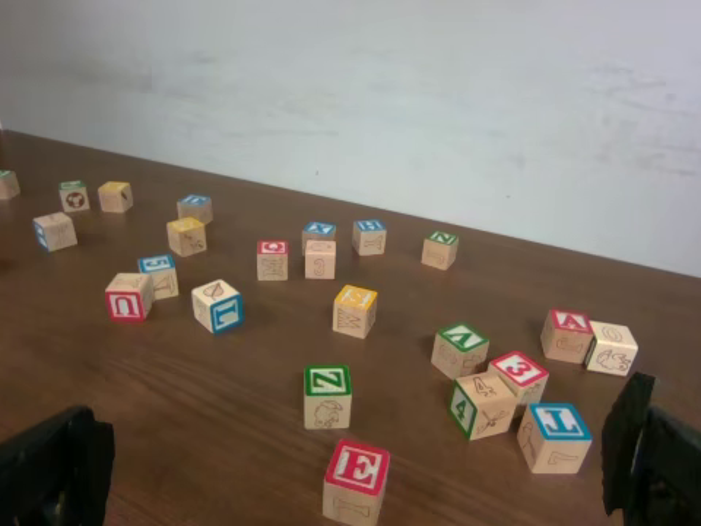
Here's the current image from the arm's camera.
Q1. Is the breadth of the cube at (554,437) smaller than 60 mm? (yes/no)
A1. Yes

